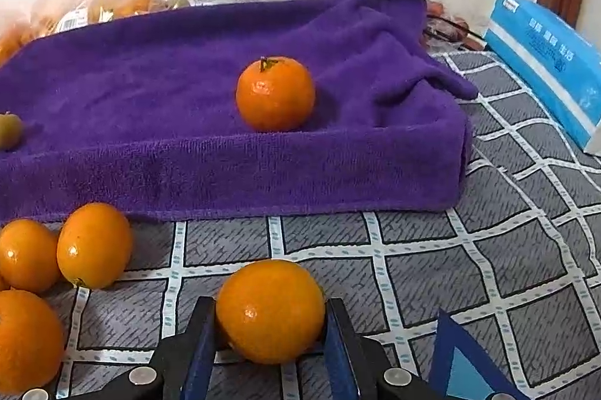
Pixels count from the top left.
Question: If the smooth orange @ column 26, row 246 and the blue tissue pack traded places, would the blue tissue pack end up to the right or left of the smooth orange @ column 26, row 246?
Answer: left

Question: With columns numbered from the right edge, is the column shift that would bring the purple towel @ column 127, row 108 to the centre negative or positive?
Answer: negative

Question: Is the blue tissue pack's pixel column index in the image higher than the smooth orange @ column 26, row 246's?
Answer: yes

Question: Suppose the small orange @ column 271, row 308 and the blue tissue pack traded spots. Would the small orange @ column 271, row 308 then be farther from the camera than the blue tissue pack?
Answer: yes

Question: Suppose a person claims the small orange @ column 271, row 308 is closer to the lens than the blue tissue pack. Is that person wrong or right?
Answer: right

